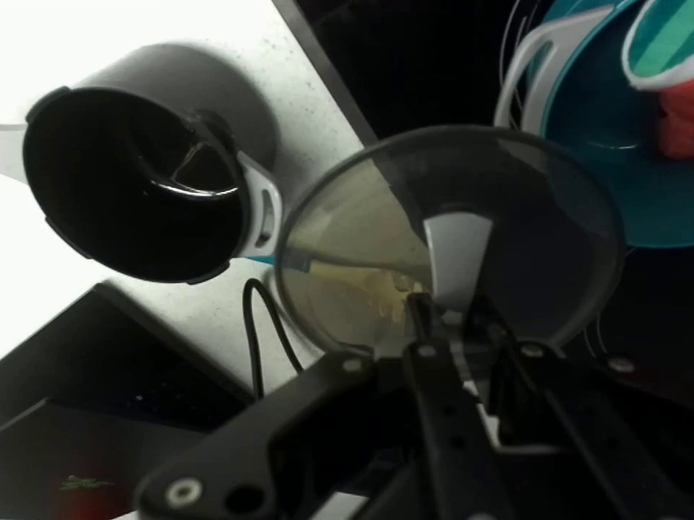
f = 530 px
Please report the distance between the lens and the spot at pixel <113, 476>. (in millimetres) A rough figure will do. about 493 mm
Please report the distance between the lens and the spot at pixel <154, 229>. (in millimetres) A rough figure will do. about 319 mm
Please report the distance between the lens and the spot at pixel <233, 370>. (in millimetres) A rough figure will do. about 471 mm
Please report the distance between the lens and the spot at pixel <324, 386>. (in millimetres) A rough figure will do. about 111 mm
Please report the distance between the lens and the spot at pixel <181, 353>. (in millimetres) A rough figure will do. about 447 mm
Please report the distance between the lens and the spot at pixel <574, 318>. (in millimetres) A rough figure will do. about 176 mm
